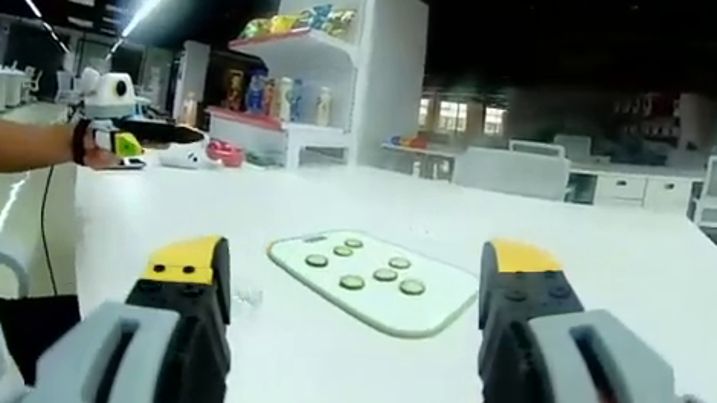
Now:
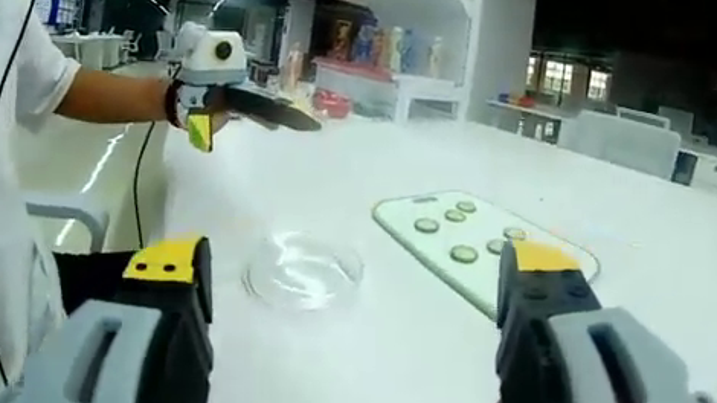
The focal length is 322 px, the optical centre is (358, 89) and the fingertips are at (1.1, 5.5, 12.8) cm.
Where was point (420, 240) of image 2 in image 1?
[311, 273]
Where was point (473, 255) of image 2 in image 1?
[360, 283]
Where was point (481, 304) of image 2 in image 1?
[372, 322]
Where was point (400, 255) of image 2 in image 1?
[294, 286]
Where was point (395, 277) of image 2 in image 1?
[292, 304]
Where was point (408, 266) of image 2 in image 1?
[302, 295]
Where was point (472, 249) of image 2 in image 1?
[359, 278]
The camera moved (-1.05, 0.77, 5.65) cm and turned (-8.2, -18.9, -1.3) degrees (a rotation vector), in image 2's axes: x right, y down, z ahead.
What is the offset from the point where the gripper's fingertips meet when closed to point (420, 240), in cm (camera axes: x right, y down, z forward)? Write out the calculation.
Same point in image 1: (311, 273)
Lens distortion: too large to triangulate
Estimated depth ≈ 34.1 cm
Right of the camera ≈ 7.2 cm
Down from the camera ≈ 17.6 cm
Offset = (right, down, depth) - fingertips = (7.2, 17.6, 34.1) - (1.1, 5.5, 12.8) = (6.1, 12.1, 21.3) cm
If I closed now, would that point be between the fingertips? no
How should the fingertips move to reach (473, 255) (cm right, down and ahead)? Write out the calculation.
Same point in image 1: (360, 283)
Lens distortion: too large to triangulate
Estimated depth ≈ 30.4 cm
Right of the camera ≈ 12.7 cm
Down from the camera ≈ 18.3 cm
Offset = (right, down, depth) - fingertips = (12.7, 18.3, 30.4) - (1.1, 5.5, 12.8) = (11.6, 12.8, 17.6) cm
If I closed now, would that point be between the fingertips? no
